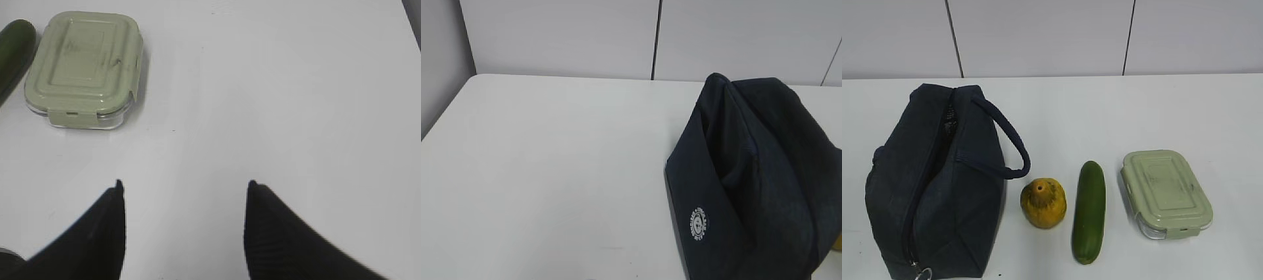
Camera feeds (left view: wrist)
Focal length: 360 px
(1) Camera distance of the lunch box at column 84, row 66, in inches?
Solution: 14.3 inches
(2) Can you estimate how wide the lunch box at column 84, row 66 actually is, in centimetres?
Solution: 10.6 centimetres
